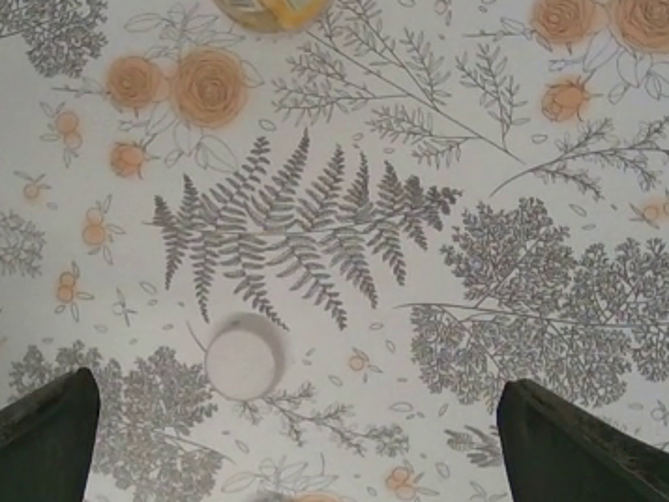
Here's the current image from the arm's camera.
How far off is the surface at (252,439) from whoever took this picture? No need to be exact.
~0.39 metres.

Need depth of the surface at (27,141) from the camera. No need to be exact.
~0.40 metres.

the depth at the surface at (210,375)? No need to be exact.
~0.37 metres.

The surface at (248,103) is how far from the camera? No need to be exact.
~0.38 metres.

